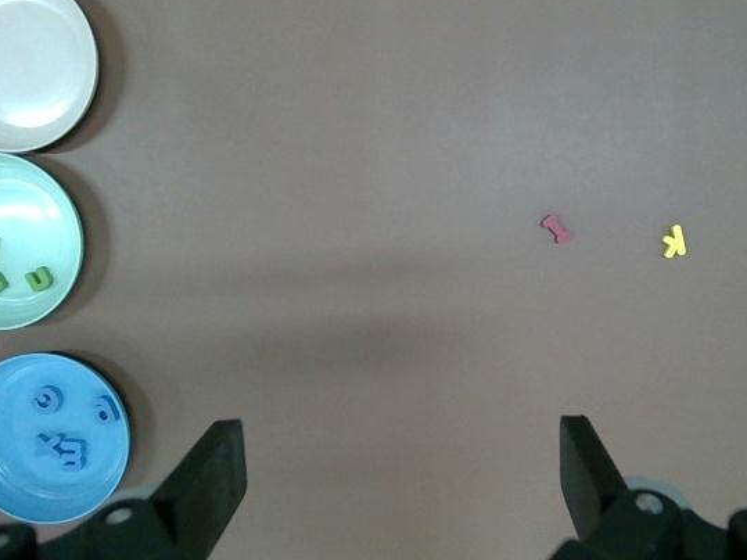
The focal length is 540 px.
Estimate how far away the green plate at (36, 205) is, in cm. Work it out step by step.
True span ≈ 17.1 cm
Edge pixels: (38, 167), (38, 320)
Span in pixels = 320 - 167 = 153 px
Depth = focal length * true span / span in pixels = 540 * 17.1 / 153 = 60.4 cm
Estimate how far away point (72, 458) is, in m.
0.619
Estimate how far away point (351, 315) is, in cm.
60.3
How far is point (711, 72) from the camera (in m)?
0.568
